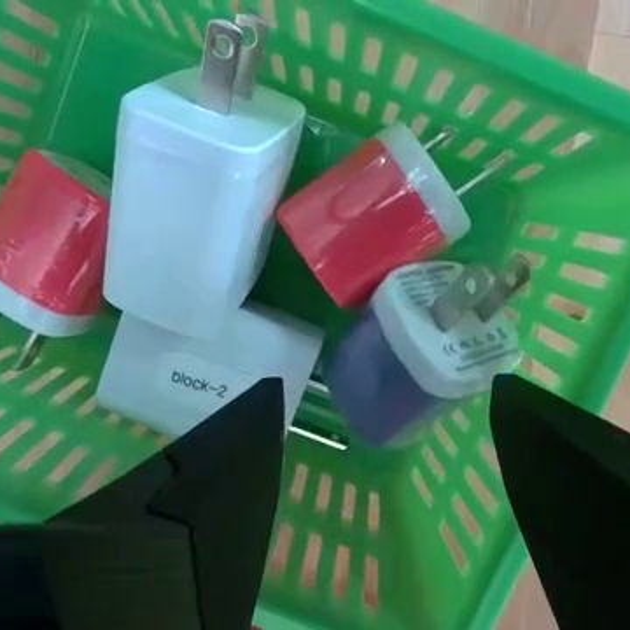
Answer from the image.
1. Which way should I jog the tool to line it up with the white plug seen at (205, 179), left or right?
Left for the white plug seen at (205, 179).
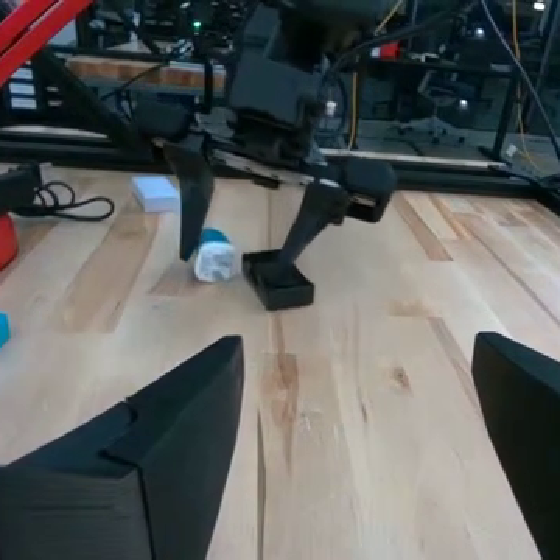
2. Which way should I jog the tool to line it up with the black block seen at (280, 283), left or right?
Left for the black block seen at (280, 283).
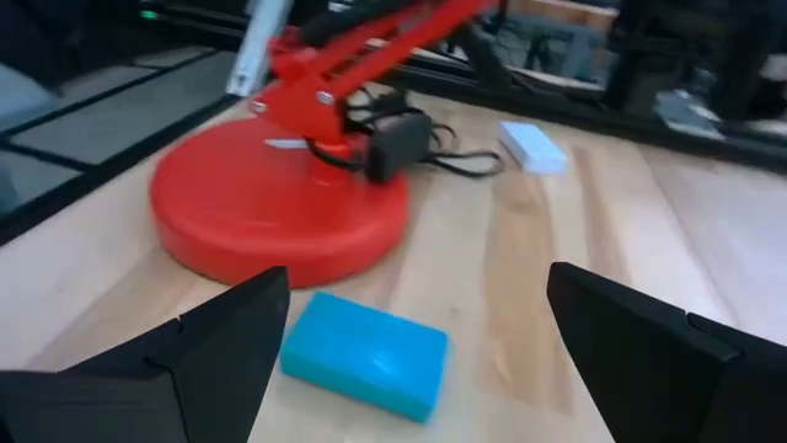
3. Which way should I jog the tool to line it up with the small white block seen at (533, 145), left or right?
Right for the small white block seen at (533, 145).
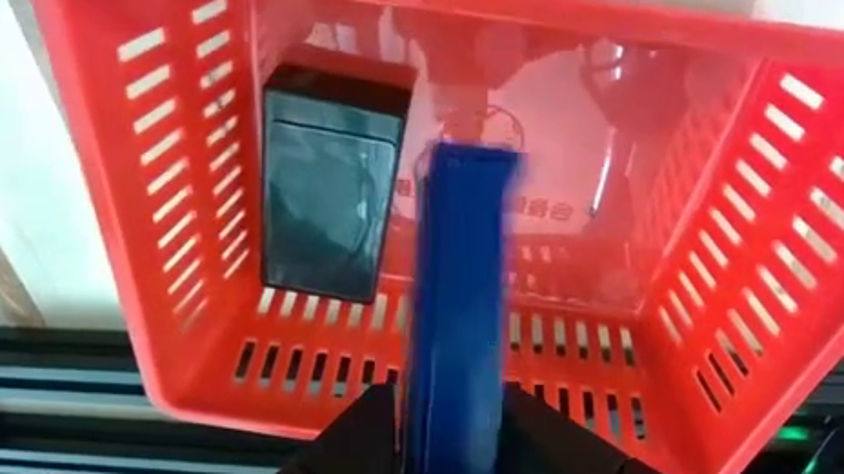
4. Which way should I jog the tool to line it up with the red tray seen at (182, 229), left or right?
Left for the red tray seen at (182, 229).
